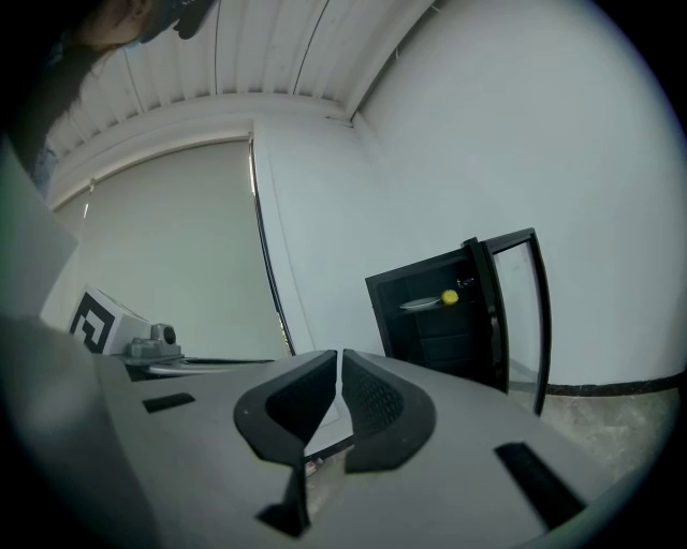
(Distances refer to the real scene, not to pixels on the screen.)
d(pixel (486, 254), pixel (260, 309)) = 110.3 centimeters
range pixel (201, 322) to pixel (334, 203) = 115.5 centimeters
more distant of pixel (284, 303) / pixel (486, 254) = Pixel (284, 303)
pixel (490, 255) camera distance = 30.6 centimeters
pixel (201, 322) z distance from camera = 77.0 centimeters
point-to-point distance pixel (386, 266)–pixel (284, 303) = 71.4 centimeters
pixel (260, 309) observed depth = 93.8 centimeters
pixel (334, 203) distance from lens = 107.2 centimeters
